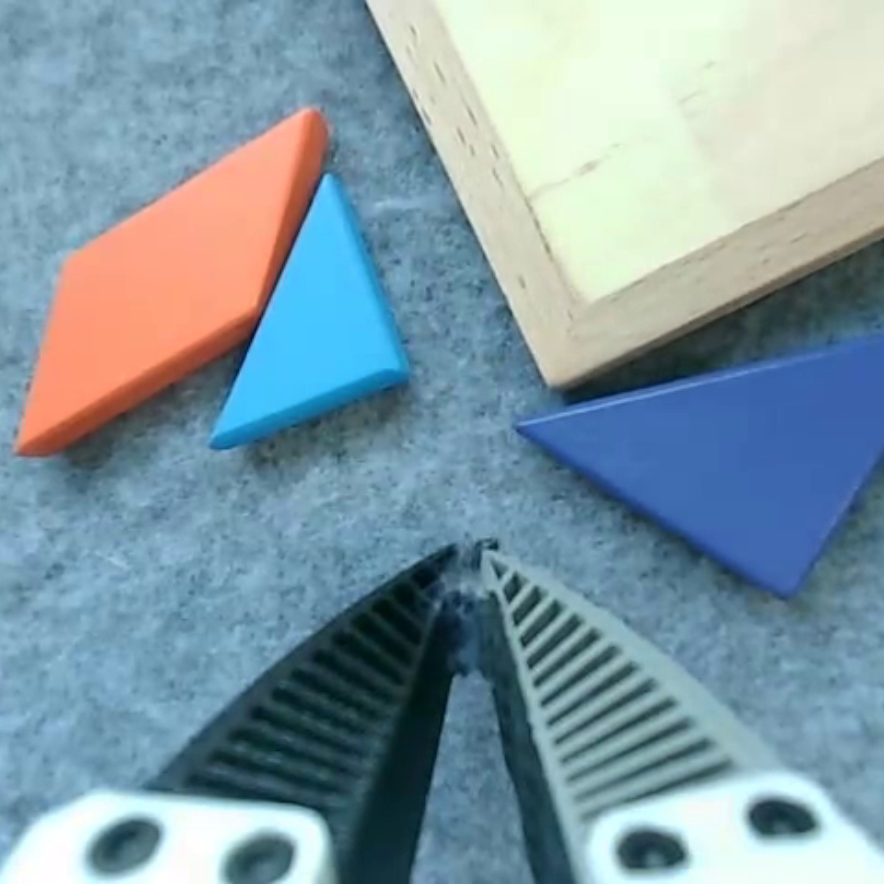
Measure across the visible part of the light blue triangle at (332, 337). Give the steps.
True size ≈ 2.6 cm
Edge pixels: (266, 308), (409, 371)
Size in the image = √((409 − 266)² + (371 − 308)²) = 156 px
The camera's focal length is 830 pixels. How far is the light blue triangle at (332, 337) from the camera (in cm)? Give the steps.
Distance = focal length × true size / size in the image = 830 × 2.6 / 156 = 13.8 cm
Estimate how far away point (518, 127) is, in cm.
13.4
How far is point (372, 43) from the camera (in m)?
0.142
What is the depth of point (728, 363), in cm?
13.0
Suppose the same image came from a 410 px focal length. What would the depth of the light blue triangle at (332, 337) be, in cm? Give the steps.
Distance = focal length × true size / size in the image = 410 × 2.6 / 156 = 6.8 cm
